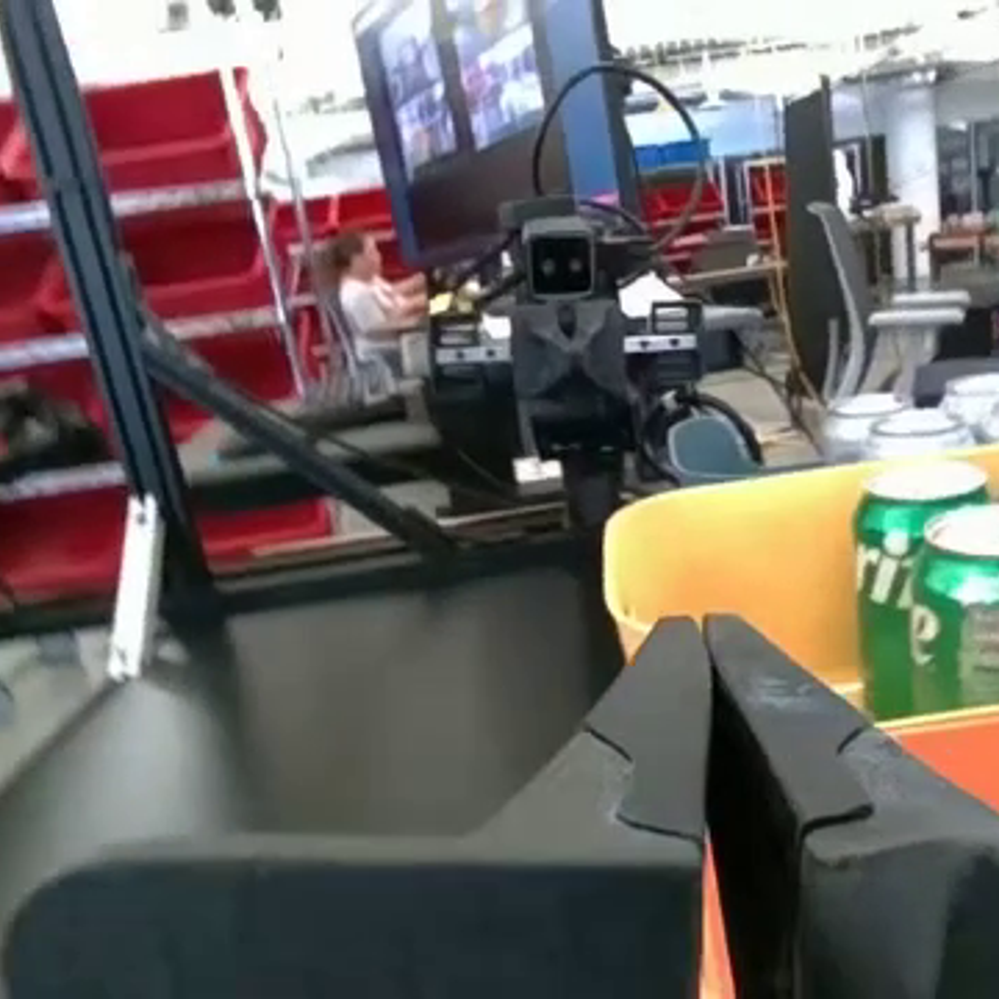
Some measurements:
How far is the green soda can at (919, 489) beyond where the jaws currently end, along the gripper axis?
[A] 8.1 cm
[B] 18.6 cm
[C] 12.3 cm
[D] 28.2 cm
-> [D] 28.2 cm
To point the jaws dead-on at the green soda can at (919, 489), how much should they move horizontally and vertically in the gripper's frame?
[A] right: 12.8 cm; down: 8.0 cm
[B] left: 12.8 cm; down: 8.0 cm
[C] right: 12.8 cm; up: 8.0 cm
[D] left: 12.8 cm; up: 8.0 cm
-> [A] right: 12.8 cm; down: 8.0 cm
